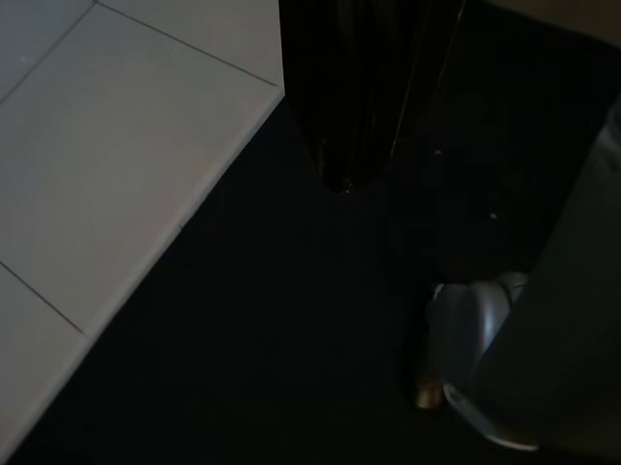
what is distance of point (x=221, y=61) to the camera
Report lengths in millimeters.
About 866 millimeters from the camera.
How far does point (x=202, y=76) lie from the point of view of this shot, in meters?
I'd estimate 0.857 meters.
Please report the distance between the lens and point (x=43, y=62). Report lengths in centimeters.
That's 97.3 centimeters.
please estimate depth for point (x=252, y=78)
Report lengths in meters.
Estimated at 0.827 meters.
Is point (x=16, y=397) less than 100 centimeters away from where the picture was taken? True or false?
True.
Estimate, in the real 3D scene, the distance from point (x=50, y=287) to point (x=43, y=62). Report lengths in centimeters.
They're about 62.5 centimeters apart.
